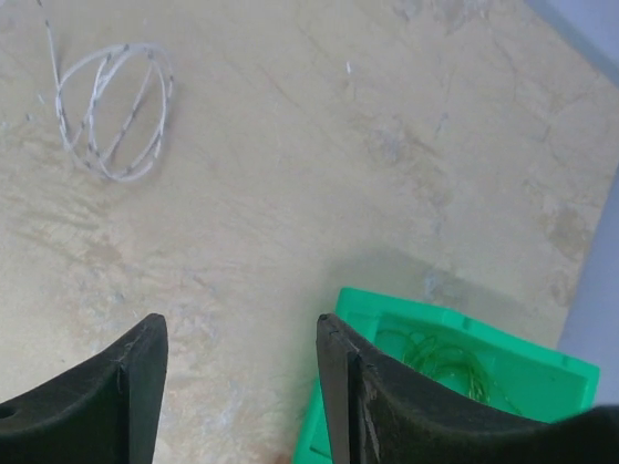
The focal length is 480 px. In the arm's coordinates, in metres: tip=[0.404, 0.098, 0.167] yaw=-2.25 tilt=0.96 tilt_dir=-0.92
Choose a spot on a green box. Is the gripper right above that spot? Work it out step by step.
Green box: pixel (539, 382)
Where the gripper would land: (160, 304)
Error right in the picture: about 0.269 m
Error up in the picture: about -0.059 m
Picture right, in the arm's axes = (cos(yaw), sin(yaw)) = (cos(-2.25), sin(-2.25)) = (-0.628, -0.778)
Picture up, in the arm's axes = (-sin(yaw), cos(yaw)) = (0.778, -0.628)
Move = error right * picture right + error up * picture up = 0.269 * (-0.628, -0.778) + (-0.059) * (0.778, -0.628) = (-0.215, -0.172) m
Target = tip + move = (0.404, 0.098) + (-0.215, -0.172) = (0.189, -0.074) m
Length of the move = sqrt((-0.215)^2 + (-0.172)^2) = 0.275 m
Lined up (within 0.02 m)? 0.275 >= 0.02, so no
